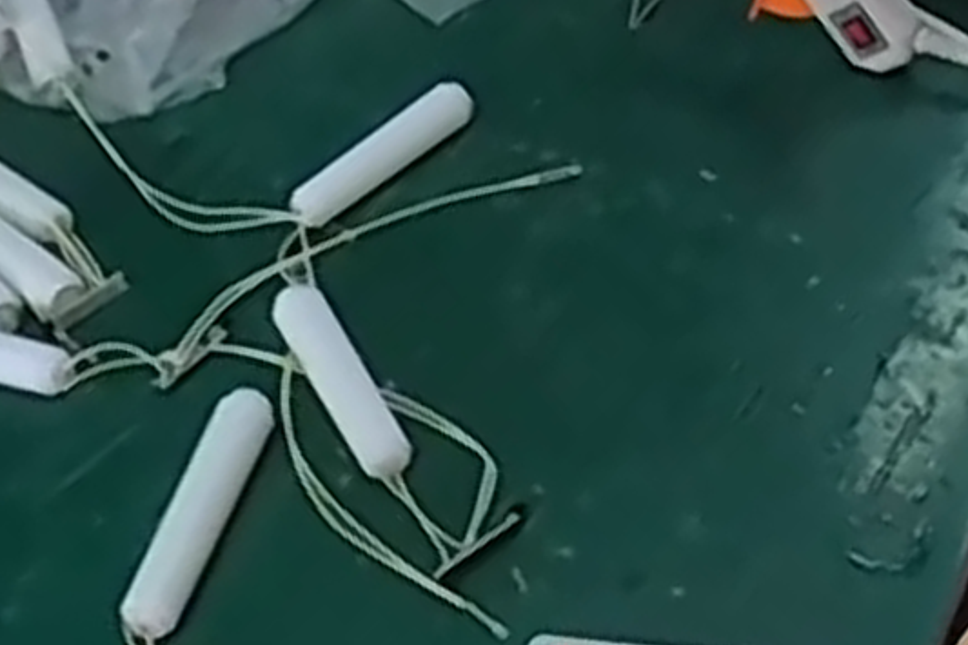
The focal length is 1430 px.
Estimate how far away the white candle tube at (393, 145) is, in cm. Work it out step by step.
Endpoints: (296, 215), (469, 93)
Real span: about 8.8 cm
Span in pixels = sqrt((469 - 296)^2 + (215 - 93)^2) = 212 px
Depth = focal length * real span / span in pixels = 1430 * 8.8 / 212 = 59.4 cm
